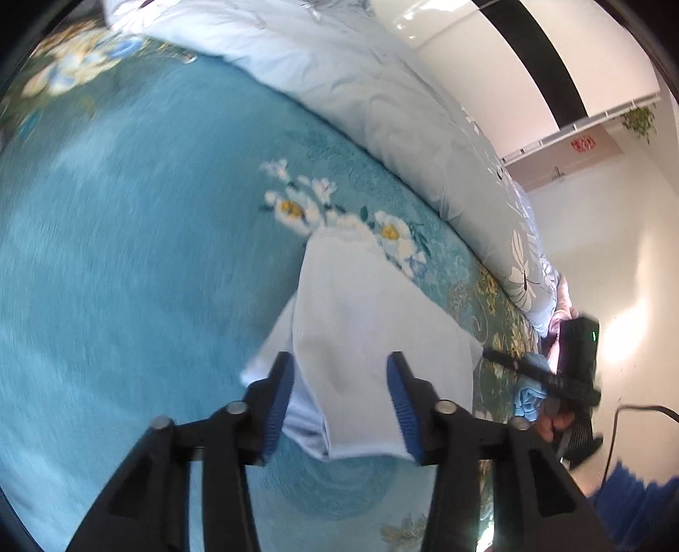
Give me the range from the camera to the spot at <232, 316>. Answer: 16.3 centimetres
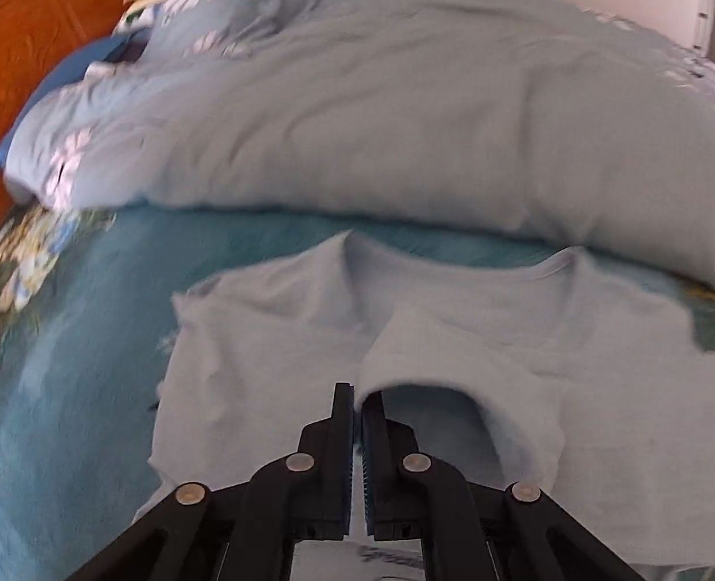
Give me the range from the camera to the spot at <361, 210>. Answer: 24.1 centimetres
